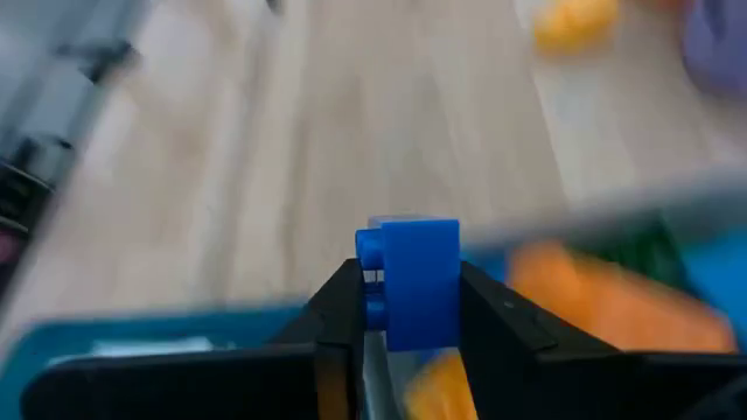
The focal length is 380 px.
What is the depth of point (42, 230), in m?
0.313
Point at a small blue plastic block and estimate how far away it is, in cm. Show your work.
Pixel: (411, 280)
Edge pixels: (406, 220), (415, 349)
Size in pixels = sqrt((415 - 406)^2 + (349 - 220)^2) = 129 px
Real size: about 3.0 cm
Distance from the camera = focal length * real size / size in pixels = 380 * 3.0 / 129 = 8.8 cm
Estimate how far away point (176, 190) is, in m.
0.315
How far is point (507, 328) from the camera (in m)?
0.067
